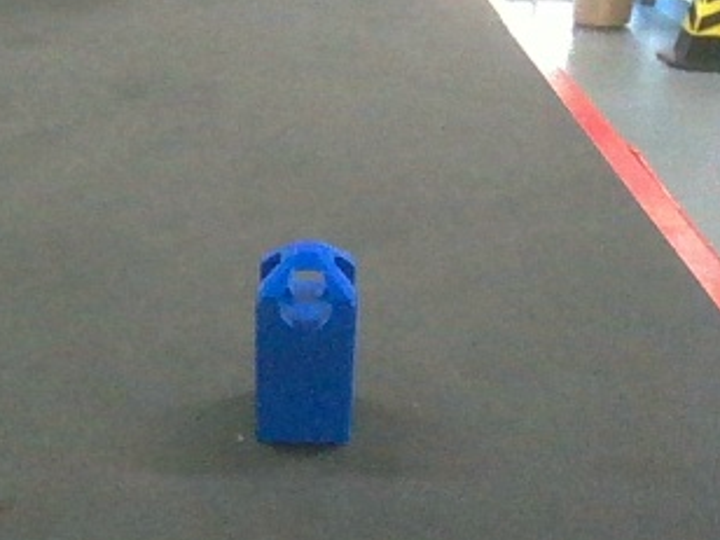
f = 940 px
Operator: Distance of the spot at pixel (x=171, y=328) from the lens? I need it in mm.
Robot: Around 540 mm.
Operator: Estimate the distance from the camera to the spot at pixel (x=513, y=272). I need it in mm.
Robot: Around 639 mm.
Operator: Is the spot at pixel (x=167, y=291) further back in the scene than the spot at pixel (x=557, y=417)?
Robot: Yep.
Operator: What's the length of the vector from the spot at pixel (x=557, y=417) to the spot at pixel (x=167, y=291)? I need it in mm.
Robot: Around 249 mm.
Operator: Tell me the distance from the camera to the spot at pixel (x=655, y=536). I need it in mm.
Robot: Around 413 mm.
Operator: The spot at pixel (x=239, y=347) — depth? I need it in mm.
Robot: Around 525 mm.
